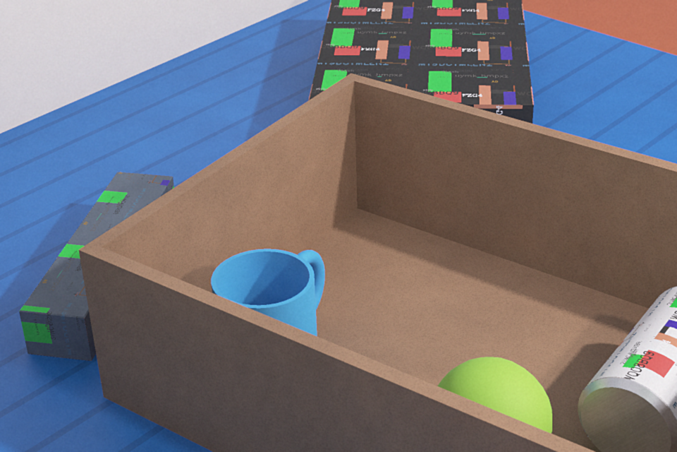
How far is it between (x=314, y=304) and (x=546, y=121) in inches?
17.00

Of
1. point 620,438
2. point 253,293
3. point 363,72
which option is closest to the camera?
point 620,438

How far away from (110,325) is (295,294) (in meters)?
0.129

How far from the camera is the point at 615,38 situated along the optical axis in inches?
51.37

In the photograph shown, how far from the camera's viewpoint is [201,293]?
28.58 inches

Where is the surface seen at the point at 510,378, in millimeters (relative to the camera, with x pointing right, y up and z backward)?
(101, -89, -721)

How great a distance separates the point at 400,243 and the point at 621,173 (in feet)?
0.651

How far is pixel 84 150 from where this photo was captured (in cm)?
112.8

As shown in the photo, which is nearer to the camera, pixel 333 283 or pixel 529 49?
pixel 333 283

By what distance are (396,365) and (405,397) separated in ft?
0.646

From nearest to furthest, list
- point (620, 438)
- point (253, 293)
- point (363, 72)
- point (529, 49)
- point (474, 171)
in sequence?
1. point (620, 438)
2. point (253, 293)
3. point (474, 171)
4. point (363, 72)
5. point (529, 49)

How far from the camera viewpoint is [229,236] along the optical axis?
883 mm

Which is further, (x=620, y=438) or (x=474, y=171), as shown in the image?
(x=474, y=171)

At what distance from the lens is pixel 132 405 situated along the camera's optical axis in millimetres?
816

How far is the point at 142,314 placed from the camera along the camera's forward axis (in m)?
0.761

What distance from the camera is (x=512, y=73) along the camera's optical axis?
1112 mm

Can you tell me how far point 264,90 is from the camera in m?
1.223

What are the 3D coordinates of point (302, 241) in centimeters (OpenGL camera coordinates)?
(-2.9, -1.3, -96.8)

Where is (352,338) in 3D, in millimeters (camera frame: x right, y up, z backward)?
(10, -80, -876)

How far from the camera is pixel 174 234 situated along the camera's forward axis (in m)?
0.829

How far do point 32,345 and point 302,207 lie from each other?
22.8 centimetres

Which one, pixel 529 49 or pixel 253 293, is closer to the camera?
pixel 253 293
